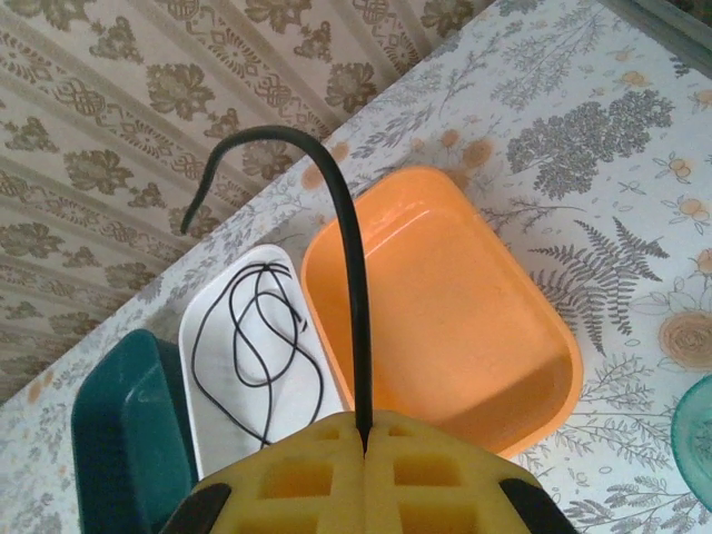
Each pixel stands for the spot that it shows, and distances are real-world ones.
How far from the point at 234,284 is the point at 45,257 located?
0.289 m

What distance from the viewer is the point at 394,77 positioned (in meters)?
0.535

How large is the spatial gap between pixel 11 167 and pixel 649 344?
2.027 ft

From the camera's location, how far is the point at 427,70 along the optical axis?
49.7 centimetres

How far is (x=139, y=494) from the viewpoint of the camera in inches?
19.93

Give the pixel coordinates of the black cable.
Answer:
[356, 300]

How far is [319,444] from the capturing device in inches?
2.93

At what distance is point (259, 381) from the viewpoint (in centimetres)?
47.1

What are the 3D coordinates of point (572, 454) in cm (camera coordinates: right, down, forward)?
(15.1, 13.3, 30.5)

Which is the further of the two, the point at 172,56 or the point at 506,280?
the point at 172,56

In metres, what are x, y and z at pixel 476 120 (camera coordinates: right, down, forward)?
(0.119, -0.148, 0.440)

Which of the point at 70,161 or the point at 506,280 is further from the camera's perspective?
the point at 70,161

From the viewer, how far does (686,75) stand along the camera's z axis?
34.9 centimetres

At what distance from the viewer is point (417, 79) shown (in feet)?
1.641

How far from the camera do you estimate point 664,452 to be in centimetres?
28.0

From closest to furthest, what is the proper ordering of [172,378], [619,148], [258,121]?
[619,148]
[172,378]
[258,121]

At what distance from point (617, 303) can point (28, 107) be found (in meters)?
0.556

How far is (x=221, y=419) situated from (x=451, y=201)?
0.317 m
